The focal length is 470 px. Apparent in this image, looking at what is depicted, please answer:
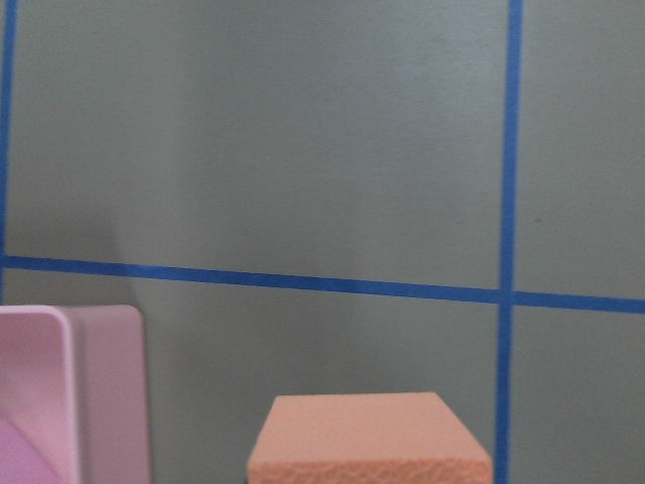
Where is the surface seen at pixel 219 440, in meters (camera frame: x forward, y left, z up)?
(0.352, 0.078, -0.151)

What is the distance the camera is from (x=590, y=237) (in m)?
0.33

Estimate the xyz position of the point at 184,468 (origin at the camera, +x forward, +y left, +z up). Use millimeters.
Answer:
(354, 105, -174)

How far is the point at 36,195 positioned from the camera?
37.3 cm

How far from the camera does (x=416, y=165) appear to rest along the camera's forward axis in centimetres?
34.3

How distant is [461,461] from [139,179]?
1.071 ft

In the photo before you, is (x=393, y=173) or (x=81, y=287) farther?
(x=81, y=287)

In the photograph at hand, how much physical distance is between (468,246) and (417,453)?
0.25 meters

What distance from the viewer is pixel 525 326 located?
13.07 inches

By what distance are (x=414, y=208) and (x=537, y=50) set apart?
145 millimetres

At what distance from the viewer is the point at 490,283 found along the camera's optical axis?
33.5 centimetres

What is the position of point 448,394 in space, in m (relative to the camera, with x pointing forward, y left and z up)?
(0.336, -0.091, -0.112)

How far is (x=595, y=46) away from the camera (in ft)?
1.09

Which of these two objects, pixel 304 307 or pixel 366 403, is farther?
pixel 304 307

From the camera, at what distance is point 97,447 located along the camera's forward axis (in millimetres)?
286

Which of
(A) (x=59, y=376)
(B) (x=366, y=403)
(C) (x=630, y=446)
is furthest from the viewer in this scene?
(A) (x=59, y=376)

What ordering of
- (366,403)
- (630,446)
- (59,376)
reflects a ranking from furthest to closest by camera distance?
(59,376) → (630,446) → (366,403)

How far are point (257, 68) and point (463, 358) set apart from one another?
0.873 feet

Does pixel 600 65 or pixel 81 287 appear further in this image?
pixel 81 287

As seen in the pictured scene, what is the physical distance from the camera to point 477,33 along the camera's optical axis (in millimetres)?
342

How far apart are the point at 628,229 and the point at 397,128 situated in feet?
0.58

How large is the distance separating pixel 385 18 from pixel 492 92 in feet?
0.32

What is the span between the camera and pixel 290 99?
0.35 meters
